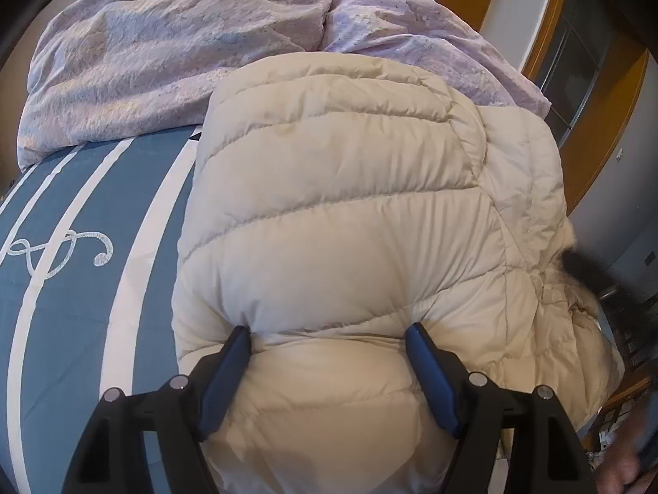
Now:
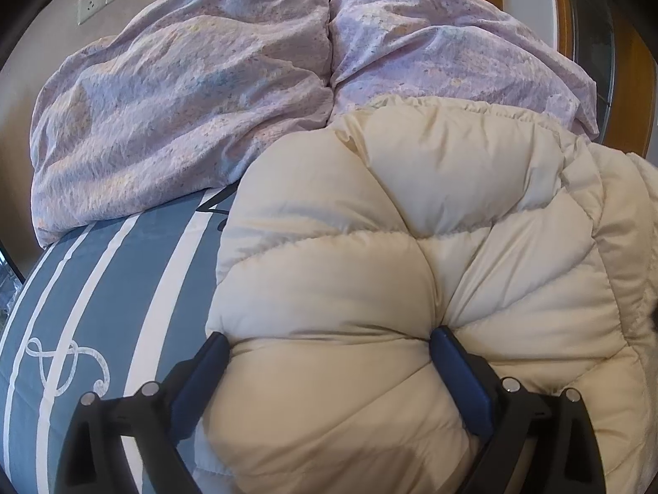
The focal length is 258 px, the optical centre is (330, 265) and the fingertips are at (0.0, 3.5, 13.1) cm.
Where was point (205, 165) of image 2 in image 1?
[203, 104]
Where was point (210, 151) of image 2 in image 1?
[211, 93]
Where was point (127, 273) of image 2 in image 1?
[128, 177]
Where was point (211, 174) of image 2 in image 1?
[205, 112]
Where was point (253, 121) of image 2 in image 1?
[249, 76]
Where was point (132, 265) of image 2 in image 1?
[133, 171]
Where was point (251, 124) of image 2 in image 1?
[247, 78]
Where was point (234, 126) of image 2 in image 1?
[233, 77]
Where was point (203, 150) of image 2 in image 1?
[205, 91]
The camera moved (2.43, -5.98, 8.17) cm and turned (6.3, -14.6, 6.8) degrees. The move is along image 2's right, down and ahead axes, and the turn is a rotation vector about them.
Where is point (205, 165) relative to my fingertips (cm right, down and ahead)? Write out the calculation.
Same point in image 1: (203, 104)
Lens distortion: too large to triangulate
Depth by eye ≈ 27.3 cm
Right of the camera ≈ -15.3 cm
Down from the camera ≈ -12.3 cm
Offset = (right, down, depth) - fingertips = (-15.3, -12.3, 27.3) - (0.0, 3.5, 13.1) = (-15.3, -15.8, 14.2) cm
Between the fingers? no
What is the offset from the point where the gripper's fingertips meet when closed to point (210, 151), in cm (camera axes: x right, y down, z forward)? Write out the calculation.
Same point in image 1: (211, 93)
Lens distortion: too large to triangulate
Depth by eye ≈ 26.0 cm
Right of the camera ≈ -14.2 cm
Down from the camera ≈ -13.5 cm
Offset = (right, down, depth) - fingertips = (-14.2, -13.5, 26.0) - (0.0, 3.5, 13.1) = (-14.2, -17.0, 12.9) cm
Between the fingers? no
